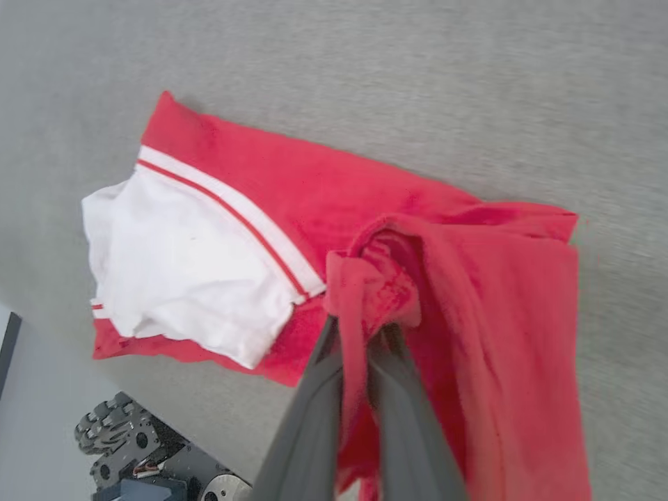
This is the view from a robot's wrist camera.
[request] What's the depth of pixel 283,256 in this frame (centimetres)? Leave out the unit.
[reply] 19.2
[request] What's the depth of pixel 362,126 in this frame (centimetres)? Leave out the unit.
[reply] 20.7
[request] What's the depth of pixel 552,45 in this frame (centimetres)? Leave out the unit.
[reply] 17.6
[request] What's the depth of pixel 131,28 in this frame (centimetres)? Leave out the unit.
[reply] 31.8
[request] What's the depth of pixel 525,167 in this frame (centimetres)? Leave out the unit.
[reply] 17.2
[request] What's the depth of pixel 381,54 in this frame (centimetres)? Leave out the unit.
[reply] 21.1
